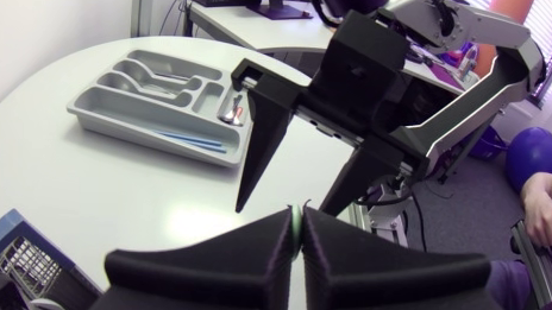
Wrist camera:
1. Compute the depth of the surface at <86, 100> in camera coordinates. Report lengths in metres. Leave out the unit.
0.442
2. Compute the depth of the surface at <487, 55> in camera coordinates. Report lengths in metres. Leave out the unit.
1.422
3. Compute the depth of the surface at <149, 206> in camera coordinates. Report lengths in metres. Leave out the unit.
0.377
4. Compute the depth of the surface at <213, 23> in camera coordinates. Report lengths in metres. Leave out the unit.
1.029
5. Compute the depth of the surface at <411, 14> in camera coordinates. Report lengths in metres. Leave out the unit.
0.175
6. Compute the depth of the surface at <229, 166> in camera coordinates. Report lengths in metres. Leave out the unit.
0.442
